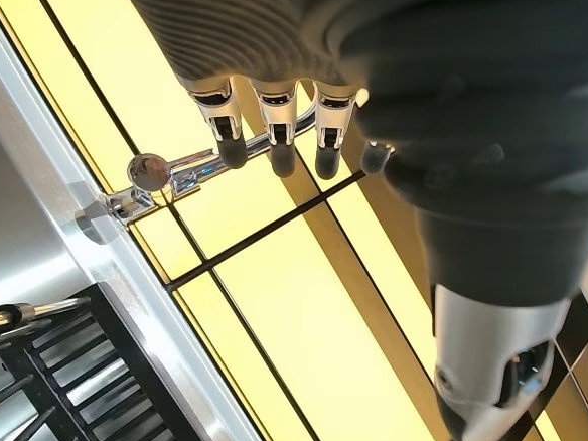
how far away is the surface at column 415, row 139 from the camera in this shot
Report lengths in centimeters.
5.9 centimeters.
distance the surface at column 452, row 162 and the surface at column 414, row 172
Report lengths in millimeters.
8 millimeters.
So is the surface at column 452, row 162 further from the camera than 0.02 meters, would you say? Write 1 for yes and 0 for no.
1
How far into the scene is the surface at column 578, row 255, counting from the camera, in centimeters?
5.1 centimeters.
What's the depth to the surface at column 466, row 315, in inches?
2.6 inches.
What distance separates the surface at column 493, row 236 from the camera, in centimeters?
5.5 centimeters.
